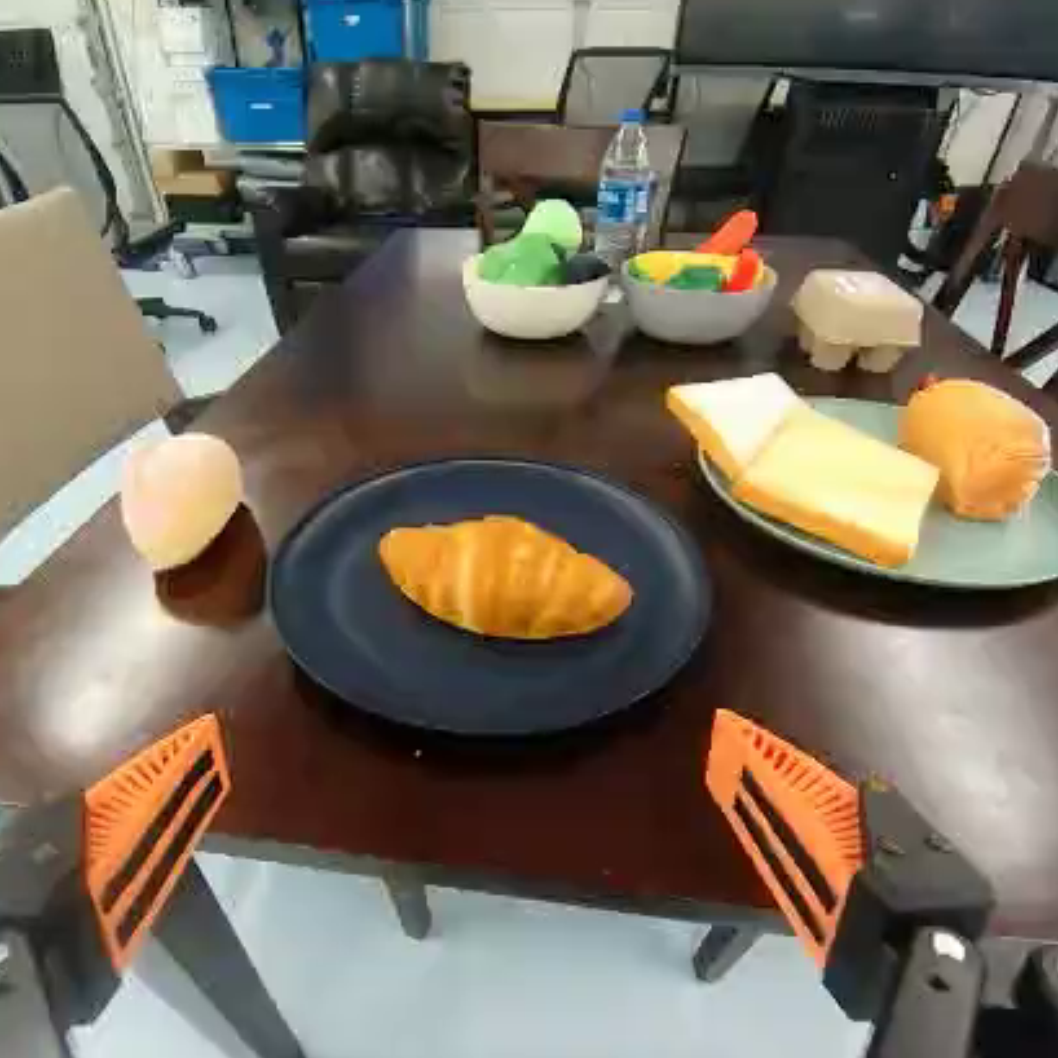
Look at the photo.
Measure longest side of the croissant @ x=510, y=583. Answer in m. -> roughly 0.127 m
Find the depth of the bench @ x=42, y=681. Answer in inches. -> roughly 12.6 in
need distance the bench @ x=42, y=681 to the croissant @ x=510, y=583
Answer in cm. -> roughly 24.8 cm
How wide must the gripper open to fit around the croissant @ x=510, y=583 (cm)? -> roughly 6.7 cm
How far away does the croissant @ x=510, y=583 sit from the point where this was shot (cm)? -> roughly 31.9 cm
